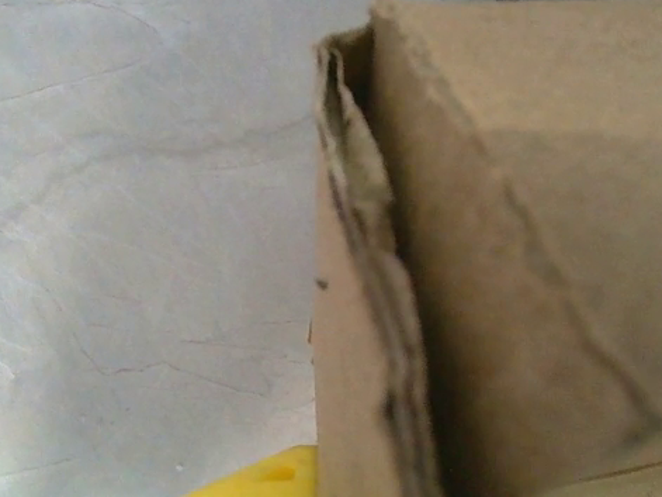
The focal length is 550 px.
Question: What's the distance from my viewpoint to pixel column 24, row 149?
Answer: 30.1cm

Question: distance pixel column 287, row 93 and pixel column 24, row 149
Answer: 14.7cm

Question: distance camera pixel column 218, row 194
Answer: 30.9cm

Question: dist pixel column 176, row 255 to pixel column 311, row 79?
Answer: 12.4cm

Question: What's the depth to pixel column 176, row 255?
Answer: 30.8cm

